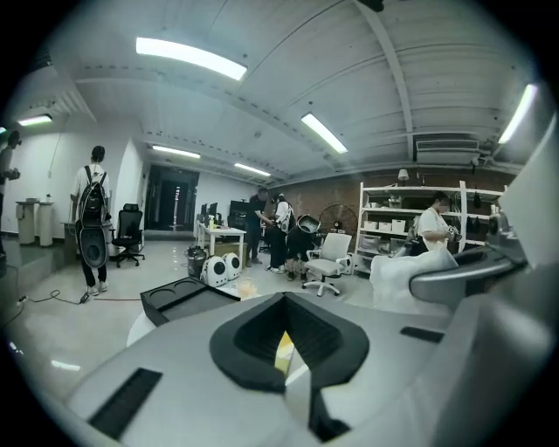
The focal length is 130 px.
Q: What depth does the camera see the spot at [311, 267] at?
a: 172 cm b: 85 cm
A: a
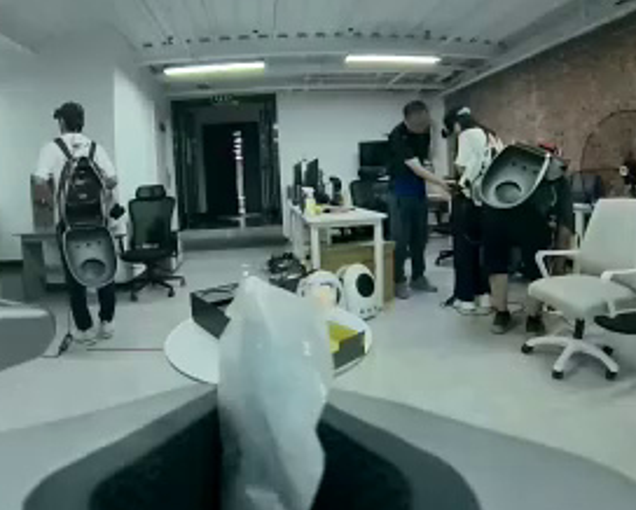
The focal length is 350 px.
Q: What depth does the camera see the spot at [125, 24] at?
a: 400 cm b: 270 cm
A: b
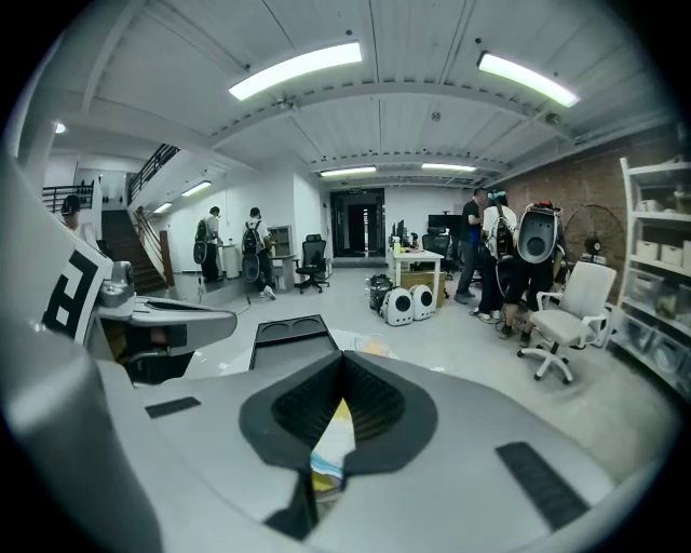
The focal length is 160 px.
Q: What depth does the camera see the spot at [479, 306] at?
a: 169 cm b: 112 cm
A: a
